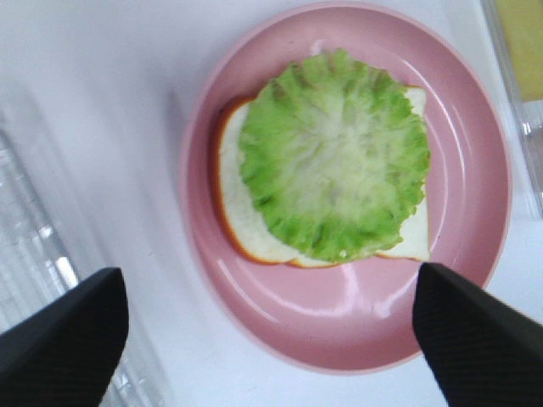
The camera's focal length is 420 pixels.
Q1. left or right for the plate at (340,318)
Reply in plain English.
A1. Hmm, right.

Q2. vertical distance from gripper axis to the plate (tool frame)? No need to be exact. Reply in plain English.
A2. 10 cm down in the wrist view.

Q3. Quick check: fingertips to the plate, along the approach axis, how far? No need to be exact. Reply in plain English.
A3. 11 cm along the approach axis.

